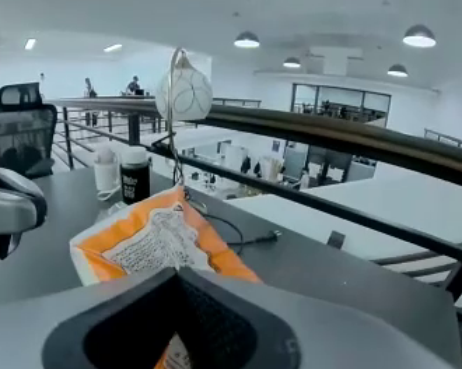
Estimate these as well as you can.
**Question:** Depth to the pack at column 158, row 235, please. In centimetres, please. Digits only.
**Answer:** 11.9

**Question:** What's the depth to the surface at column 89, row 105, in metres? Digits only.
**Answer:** 1.258

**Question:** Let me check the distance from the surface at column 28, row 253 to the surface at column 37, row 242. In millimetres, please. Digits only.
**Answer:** 40

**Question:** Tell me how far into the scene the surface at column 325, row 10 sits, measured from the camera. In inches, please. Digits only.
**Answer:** 129.3

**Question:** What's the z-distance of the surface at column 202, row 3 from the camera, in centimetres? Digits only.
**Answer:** 318.7

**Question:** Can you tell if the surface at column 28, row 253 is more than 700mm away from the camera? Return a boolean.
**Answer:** False

